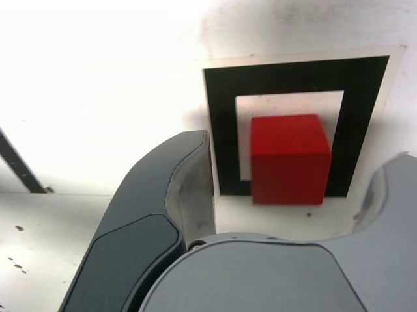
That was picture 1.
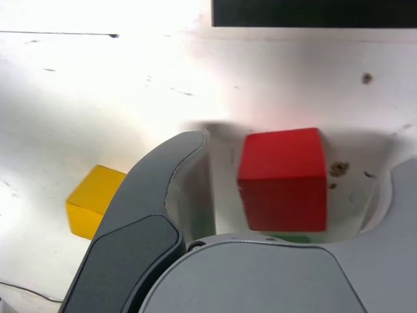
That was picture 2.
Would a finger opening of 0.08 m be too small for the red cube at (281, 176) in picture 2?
no

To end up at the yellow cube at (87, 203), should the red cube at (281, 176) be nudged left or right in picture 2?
left

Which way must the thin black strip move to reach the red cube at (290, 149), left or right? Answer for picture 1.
right

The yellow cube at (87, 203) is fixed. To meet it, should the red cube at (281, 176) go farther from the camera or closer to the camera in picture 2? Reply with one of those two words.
farther

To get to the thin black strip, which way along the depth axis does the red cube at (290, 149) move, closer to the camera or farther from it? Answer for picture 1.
farther

